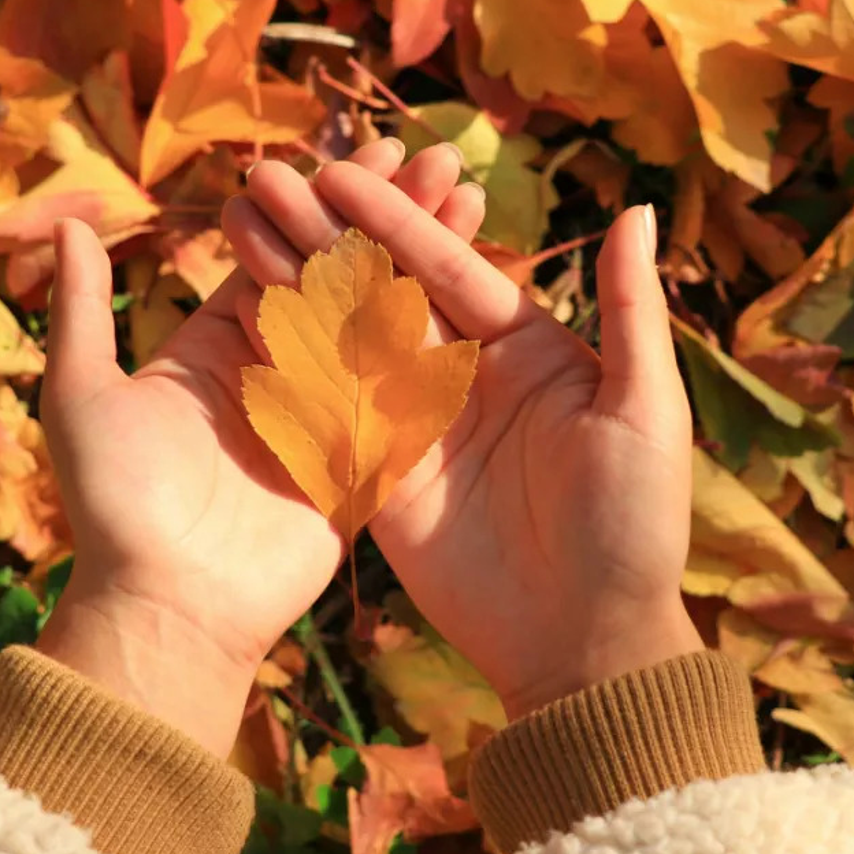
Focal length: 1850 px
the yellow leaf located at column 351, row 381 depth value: 22 inches
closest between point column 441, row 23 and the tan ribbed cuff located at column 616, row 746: the tan ribbed cuff located at column 616, row 746
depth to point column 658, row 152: 28 inches
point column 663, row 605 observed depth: 23 inches
